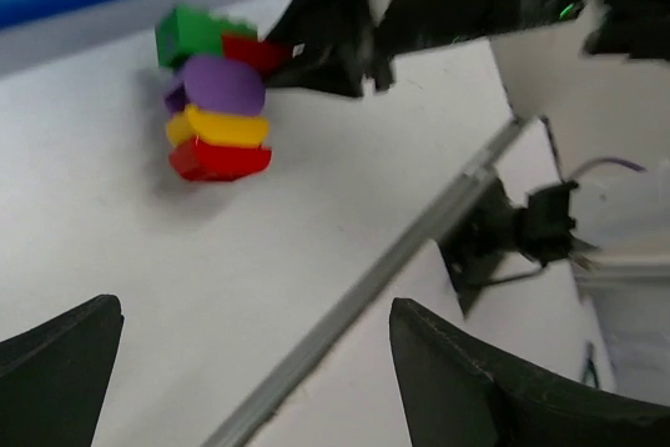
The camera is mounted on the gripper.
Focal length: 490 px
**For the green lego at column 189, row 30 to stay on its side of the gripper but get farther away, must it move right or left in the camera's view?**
Left.

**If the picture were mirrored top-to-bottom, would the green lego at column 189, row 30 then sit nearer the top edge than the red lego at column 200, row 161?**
No.

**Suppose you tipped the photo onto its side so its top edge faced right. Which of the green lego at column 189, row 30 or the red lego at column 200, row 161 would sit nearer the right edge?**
The green lego.

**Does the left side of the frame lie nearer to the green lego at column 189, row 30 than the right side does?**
Yes.

